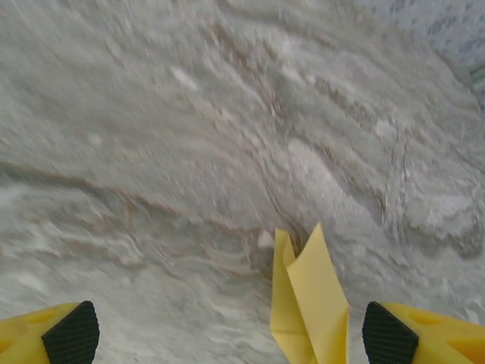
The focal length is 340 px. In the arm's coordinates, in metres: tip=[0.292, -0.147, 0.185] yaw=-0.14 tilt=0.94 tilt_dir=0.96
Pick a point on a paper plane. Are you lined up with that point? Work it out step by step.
Paper plane: at (311, 314)
Spot straight below the gripper: (99, 319)
Gap right in the picture: about 0.184 m
Gap up in the picture: about 0.004 m
Picture right, in the arm's axes = (cos(yaw), sin(yaw)) = (cos(-0.14), sin(-0.14)) = (0.990, -0.140)
Picture up, in the arm's axes = (-sin(yaw), cos(yaw)) = (0.140, 0.990)
Move = gap right * picture right + gap up * picture up = 0.184 * (0.990, -0.140) + 0.004 * (0.140, 0.990) = (0.183, -0.022) m
Goal = tip + move = (0.292, -0.147) + (0.183, -0.022) = (0.475, -0.169) m
Distance to move = sqrt(0.183^2 + (-0.022)^2) = 0.184 m
Lined up (within 0.02 m)? 0.184 >= 0.02, so no
